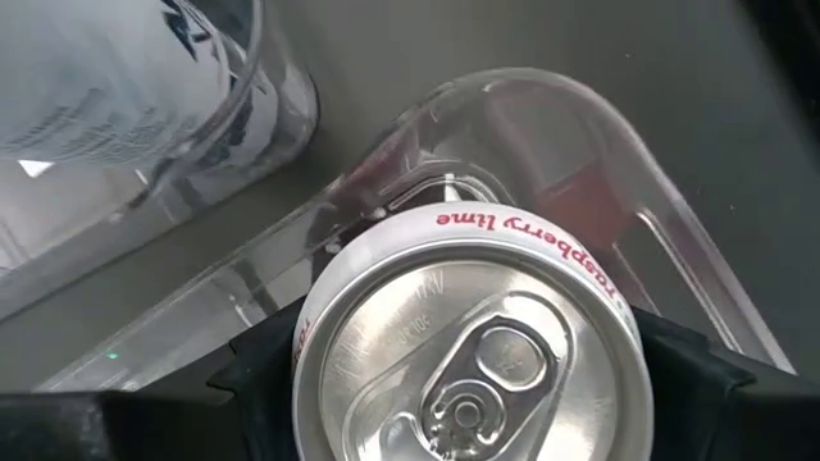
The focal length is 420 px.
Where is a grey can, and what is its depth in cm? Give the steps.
Position in the image: (468, 356)
Opposite edges: (297, 331), (636, 331)
Span in the image = 636 − 297 = 339 px
True span ≈ 5.7 cm
Depth = focal length × true span / span in the image = 420 × 5.7 / 339 = 7.1 cm
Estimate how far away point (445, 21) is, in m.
0.192
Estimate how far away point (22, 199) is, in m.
0.191
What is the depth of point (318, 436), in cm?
7.2
